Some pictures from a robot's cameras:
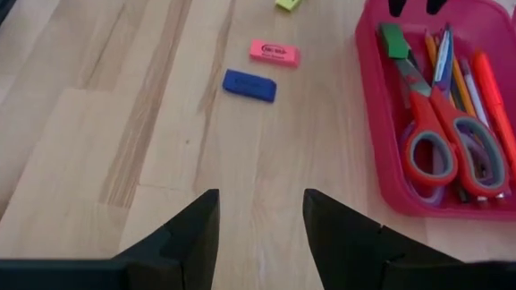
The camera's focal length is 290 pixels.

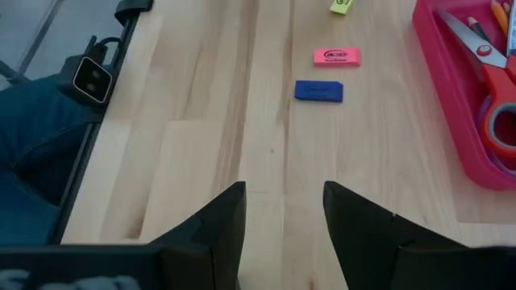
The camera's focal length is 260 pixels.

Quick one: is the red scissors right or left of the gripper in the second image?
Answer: right
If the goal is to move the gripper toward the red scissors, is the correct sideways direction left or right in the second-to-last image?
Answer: right
